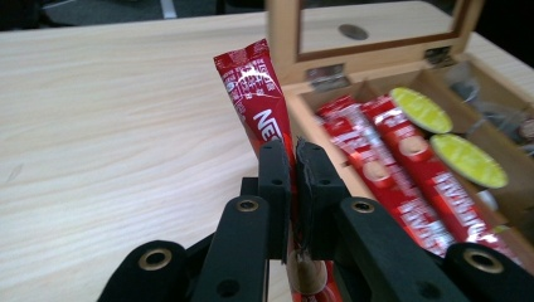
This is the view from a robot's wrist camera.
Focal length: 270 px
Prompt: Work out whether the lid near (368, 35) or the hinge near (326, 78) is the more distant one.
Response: lid

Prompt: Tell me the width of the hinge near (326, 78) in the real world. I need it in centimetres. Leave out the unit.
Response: 1.9

